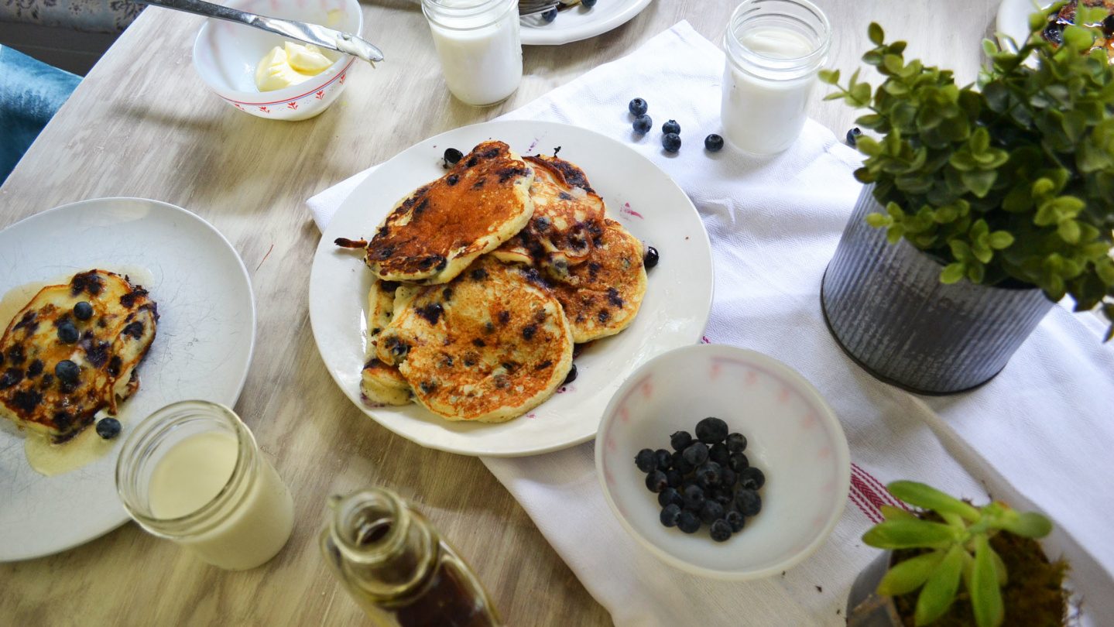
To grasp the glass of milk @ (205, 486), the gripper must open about 7.5 centimetres.
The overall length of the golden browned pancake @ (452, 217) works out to 12.4 centimetres.
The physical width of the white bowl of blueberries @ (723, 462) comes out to 13.6 centimetres.
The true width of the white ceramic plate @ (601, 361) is 26.8 centimetres.
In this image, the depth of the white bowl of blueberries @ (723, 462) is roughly 44.6 centimetres.
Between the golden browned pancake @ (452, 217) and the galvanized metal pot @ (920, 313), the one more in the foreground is the galvanized metal pot.
